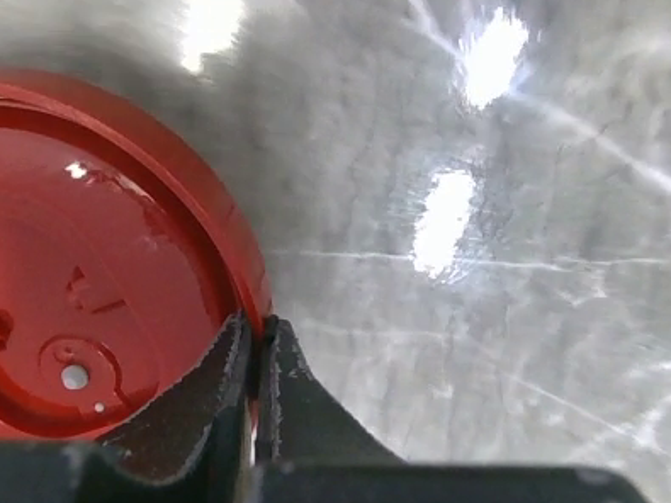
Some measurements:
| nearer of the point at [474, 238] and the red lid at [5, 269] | the red lid at [5, 269] |
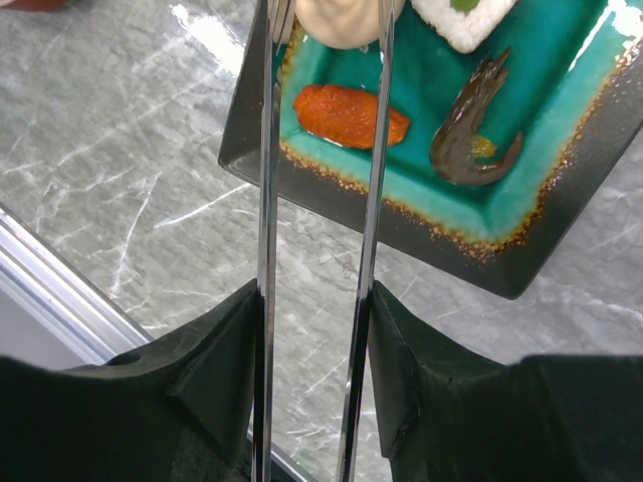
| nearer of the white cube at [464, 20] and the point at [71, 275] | the white cube at [464, 20] |
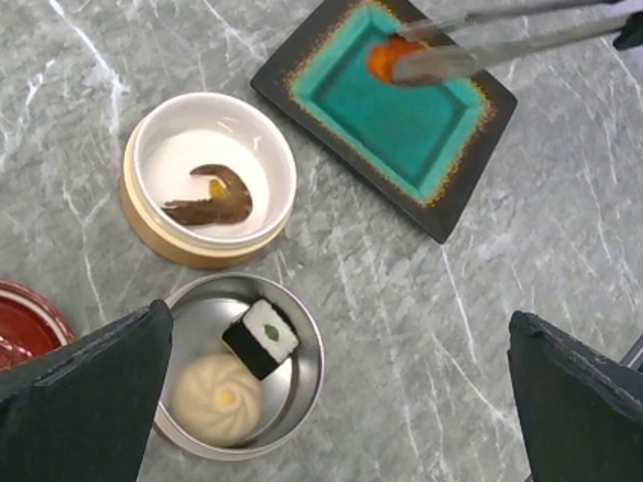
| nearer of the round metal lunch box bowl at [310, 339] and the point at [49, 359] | the point at [49, 359] |
